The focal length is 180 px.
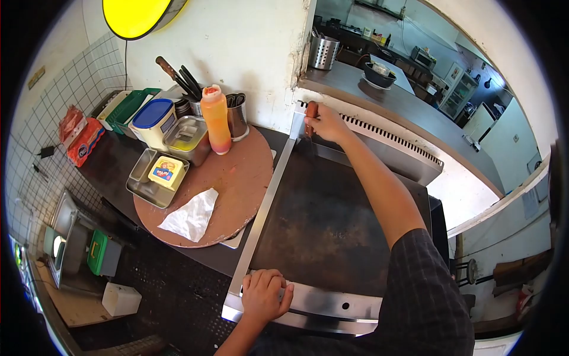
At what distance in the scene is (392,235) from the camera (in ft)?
0.898

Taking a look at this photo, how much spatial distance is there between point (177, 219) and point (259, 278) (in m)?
0.345

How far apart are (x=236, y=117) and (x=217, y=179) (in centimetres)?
23.7

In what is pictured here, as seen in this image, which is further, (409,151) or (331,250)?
(409,151)

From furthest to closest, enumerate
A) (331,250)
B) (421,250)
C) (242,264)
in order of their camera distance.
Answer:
(331,250)
(242,264)
(421,250)

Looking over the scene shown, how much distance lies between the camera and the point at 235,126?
2.118ft

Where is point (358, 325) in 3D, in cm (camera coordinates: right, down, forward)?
(19.5, 36.8, 34.2)

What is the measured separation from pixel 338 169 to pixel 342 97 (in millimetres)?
246

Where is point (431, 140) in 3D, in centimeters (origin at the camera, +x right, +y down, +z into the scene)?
(55.7, -16.9, 50.7)

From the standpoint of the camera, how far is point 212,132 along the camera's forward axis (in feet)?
1.765

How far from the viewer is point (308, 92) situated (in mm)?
570

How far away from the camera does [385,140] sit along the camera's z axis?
0.519 m

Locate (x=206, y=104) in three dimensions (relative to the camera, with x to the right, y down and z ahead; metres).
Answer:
(-0.221, -0.228, 0.446)

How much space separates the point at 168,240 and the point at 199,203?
0.563 feet

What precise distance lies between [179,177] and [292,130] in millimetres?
434

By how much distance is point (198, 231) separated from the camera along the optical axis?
507 millimetres

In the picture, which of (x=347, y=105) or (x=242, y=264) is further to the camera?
(x=347, y=105)

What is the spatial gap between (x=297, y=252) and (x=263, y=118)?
54.3 cm

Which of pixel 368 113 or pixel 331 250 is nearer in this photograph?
pixel 331 250

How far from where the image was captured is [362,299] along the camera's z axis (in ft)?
1.317

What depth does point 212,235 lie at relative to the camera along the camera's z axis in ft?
1.697

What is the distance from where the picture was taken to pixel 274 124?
2.432 ft

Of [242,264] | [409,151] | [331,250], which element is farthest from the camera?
[409,151]
